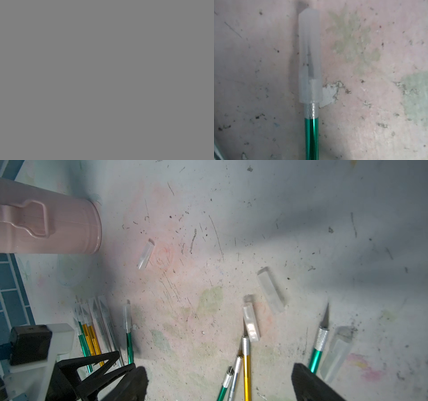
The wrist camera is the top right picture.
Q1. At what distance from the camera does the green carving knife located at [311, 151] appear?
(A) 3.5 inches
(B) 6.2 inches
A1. A

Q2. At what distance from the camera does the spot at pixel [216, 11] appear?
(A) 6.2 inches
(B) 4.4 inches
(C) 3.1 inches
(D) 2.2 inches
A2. C

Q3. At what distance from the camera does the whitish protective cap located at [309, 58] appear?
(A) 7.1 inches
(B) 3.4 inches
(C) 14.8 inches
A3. B

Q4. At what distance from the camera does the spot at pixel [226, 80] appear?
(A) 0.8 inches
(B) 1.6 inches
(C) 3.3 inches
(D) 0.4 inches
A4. C

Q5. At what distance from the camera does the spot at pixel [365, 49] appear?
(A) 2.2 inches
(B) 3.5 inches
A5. B

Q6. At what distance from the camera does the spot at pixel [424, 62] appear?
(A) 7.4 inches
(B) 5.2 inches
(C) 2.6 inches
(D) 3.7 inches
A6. D

